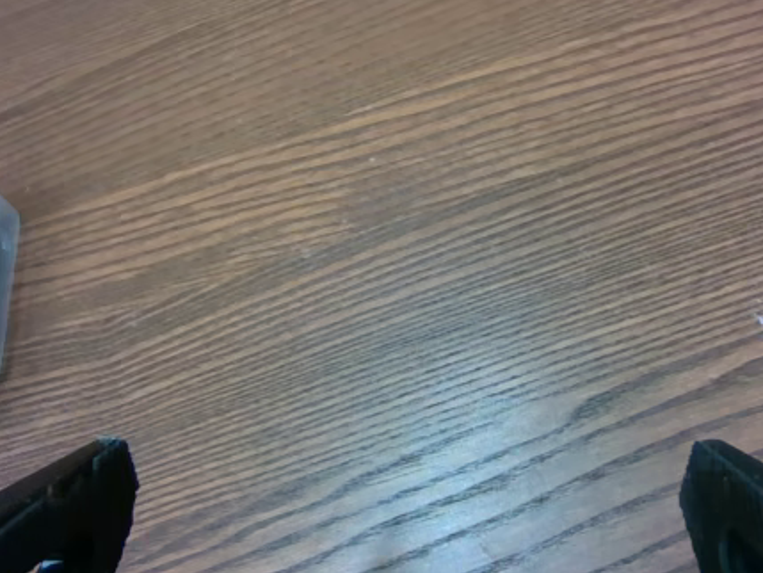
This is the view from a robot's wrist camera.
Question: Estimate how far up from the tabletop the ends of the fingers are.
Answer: The fingertips are 0.095 m off the tabletop.

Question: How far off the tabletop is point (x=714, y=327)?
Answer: Point (x=714, y=327) is 0.000 m above the tabletop.

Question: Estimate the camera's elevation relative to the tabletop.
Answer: The camera is 0.192 m above the tabletop.

